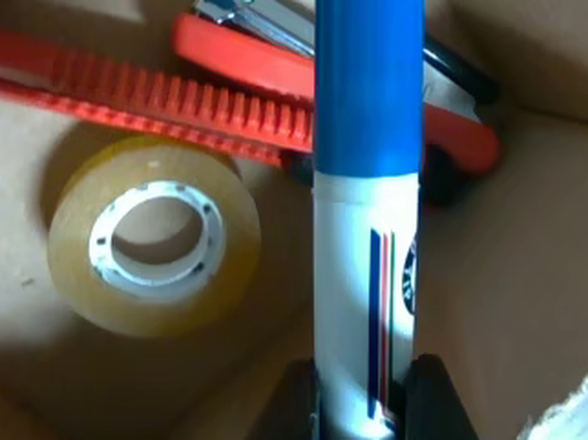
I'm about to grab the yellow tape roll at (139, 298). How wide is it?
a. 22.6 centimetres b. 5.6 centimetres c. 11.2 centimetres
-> b.
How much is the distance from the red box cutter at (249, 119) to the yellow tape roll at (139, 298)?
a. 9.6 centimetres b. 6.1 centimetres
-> b.
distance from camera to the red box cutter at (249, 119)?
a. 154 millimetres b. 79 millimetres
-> a.
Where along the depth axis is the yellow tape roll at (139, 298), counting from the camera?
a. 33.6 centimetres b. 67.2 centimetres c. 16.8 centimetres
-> c.
